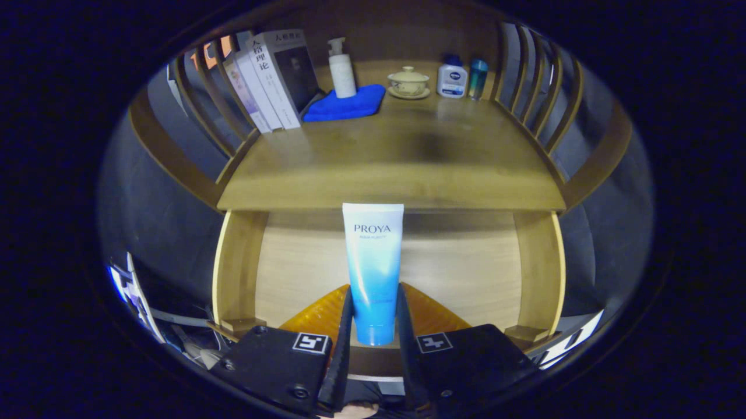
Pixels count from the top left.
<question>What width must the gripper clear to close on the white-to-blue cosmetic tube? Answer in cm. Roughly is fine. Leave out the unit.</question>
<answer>3</answer>
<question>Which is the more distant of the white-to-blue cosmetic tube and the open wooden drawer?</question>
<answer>open wooden drawer</answer>
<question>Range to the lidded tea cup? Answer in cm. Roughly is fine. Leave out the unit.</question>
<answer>26</answer>
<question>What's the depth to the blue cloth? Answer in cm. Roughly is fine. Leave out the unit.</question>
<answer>29</answer>
